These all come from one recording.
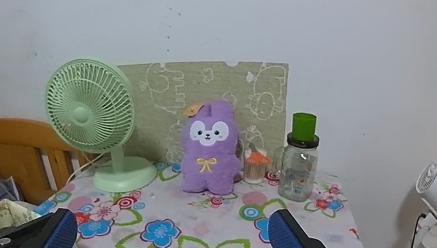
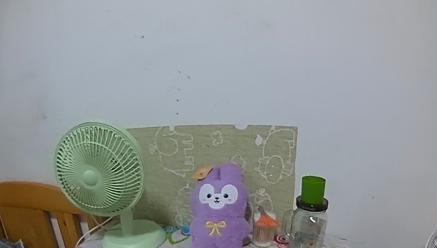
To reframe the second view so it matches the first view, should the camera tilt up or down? Down.
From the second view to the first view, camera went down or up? Down.
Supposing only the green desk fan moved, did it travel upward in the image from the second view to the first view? Yes.
